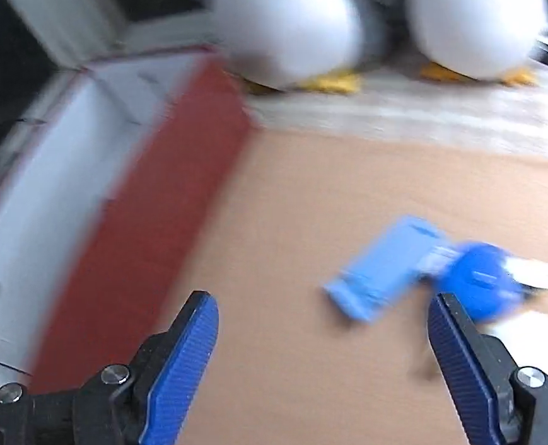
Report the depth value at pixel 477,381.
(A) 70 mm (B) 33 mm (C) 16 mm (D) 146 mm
(A)
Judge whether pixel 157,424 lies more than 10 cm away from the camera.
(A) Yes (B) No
(B)
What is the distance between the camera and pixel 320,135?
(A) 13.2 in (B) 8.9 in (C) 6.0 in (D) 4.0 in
(A)
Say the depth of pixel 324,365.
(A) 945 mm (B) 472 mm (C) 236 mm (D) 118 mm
(C)
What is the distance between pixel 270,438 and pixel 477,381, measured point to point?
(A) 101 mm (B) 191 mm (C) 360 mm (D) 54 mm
(B)
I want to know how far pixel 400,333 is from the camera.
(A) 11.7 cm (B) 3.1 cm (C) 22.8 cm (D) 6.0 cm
(C)
